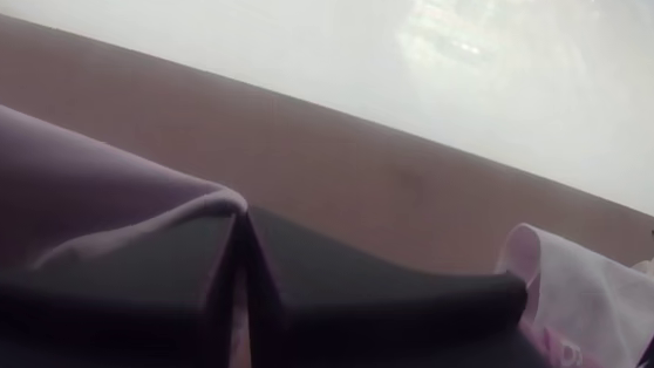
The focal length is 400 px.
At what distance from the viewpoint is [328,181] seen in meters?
0.278

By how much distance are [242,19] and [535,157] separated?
1.494ft

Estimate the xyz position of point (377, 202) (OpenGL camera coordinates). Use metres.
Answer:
(0.035, -0.013, -0.277)

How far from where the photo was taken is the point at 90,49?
290 millimetres

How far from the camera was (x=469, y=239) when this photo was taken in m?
0.277

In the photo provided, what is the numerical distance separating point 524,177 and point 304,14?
0.964 feet

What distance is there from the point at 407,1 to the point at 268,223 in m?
0.387

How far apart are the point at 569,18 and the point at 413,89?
219mm

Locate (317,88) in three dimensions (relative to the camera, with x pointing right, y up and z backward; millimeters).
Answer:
(-12, 123, -511)

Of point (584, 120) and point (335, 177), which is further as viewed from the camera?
point (584, 120)

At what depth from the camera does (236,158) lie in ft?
0.892

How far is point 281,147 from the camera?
0.928 ft

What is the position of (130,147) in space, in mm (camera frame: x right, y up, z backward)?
(-137, 23, -259)

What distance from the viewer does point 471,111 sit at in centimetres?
50.4

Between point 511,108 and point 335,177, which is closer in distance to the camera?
point 335,177

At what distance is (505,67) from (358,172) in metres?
0.280

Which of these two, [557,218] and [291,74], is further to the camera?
[291,74]

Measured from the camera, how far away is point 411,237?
10.63 inches

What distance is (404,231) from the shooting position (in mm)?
271

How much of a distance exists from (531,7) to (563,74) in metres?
0.104

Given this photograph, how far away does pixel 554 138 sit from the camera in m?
0.510
